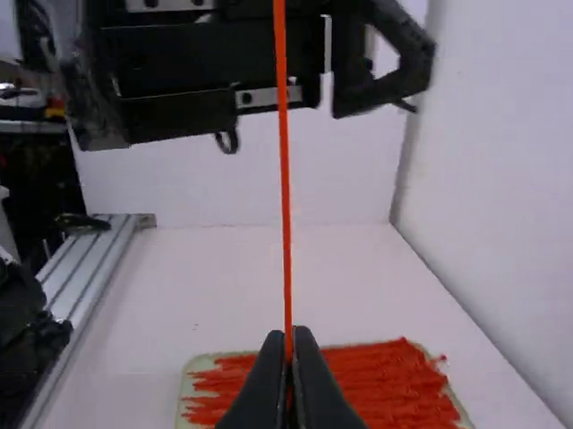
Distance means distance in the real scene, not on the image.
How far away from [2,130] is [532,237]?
1.804 metres

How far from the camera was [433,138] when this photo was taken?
783 millimetres

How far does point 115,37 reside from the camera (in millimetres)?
144

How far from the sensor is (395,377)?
49.5cm

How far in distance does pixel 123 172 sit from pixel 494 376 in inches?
31.88

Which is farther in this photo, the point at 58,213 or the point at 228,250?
the point at 58,213

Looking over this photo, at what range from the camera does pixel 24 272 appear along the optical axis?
0.382 metres

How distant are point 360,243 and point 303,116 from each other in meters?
0.327

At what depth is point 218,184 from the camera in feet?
2.737

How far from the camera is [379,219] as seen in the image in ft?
3.102

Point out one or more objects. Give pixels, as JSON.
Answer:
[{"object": "tie", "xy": [284, 179]}]

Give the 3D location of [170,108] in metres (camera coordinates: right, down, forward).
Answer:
(-0.052, -0.049, 0.155)

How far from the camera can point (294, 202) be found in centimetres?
88.2

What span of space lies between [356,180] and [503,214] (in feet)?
1.186

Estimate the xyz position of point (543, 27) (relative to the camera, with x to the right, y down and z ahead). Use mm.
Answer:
(377, -283, 514)

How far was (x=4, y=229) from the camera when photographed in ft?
3.337

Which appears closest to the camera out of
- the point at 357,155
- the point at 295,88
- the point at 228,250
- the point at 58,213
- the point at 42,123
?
the point at 295,88

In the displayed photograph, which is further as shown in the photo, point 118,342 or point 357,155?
point 357,155
